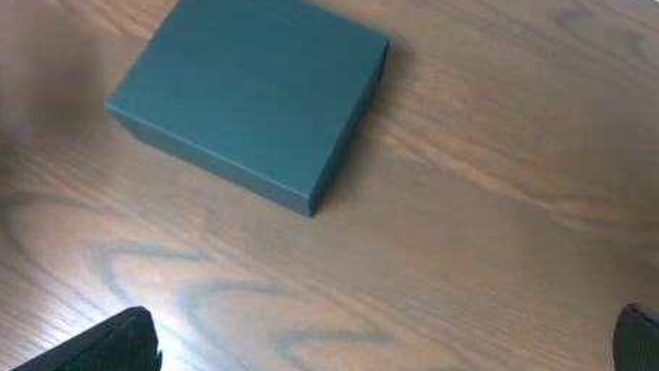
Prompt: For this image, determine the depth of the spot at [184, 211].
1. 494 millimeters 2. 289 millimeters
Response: 1

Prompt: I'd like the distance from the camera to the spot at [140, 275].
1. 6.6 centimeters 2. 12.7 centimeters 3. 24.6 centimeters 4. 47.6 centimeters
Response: 4

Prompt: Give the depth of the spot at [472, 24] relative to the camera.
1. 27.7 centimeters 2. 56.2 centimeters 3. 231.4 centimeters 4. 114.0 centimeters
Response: 2

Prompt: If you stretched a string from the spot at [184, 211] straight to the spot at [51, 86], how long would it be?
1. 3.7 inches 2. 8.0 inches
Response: 2

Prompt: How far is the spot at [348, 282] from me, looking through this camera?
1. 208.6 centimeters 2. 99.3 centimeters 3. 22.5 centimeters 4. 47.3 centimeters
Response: 4

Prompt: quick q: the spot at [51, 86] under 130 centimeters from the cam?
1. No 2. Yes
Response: 2

